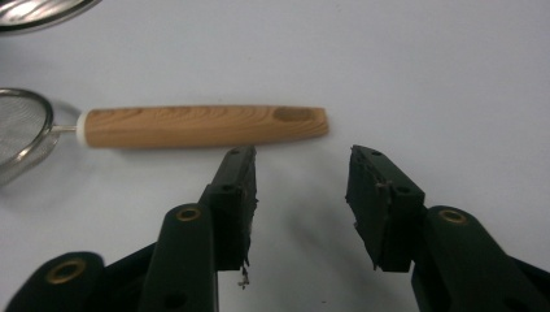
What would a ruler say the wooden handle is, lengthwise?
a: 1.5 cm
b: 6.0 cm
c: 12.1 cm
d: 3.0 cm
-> c
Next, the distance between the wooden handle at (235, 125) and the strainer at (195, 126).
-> 1.9 cm
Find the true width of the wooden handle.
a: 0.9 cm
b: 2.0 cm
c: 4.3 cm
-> b
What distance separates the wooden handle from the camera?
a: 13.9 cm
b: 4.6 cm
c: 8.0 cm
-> a
